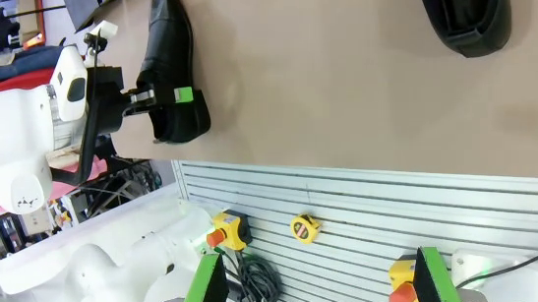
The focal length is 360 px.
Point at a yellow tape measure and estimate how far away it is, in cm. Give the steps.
Location: (305, 227)
Endpoints: (293, 219), (315, 236)
Size in the image = sqrt((315 - 293)^2 + (236 - 219)^2) = 28 px
Physical size: about 5.9 cm
Depth = focal length * physical size / size in the image = 360 * 5.9 / 28 = 75.9 cm
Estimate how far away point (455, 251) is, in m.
0.547
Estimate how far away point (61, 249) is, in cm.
148.8
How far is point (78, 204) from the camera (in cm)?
300.9
